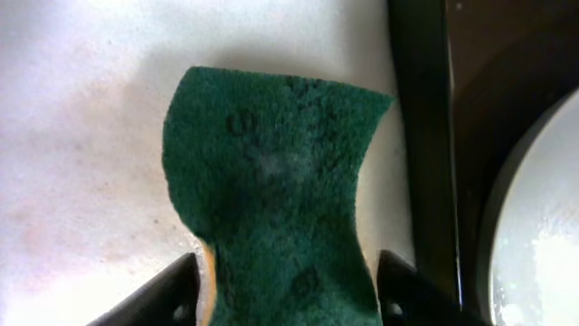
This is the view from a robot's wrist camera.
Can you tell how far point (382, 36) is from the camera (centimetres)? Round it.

12

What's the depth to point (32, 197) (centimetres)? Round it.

12

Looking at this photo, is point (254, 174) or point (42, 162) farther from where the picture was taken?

point (42, 162)

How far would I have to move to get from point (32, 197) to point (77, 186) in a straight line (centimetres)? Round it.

2

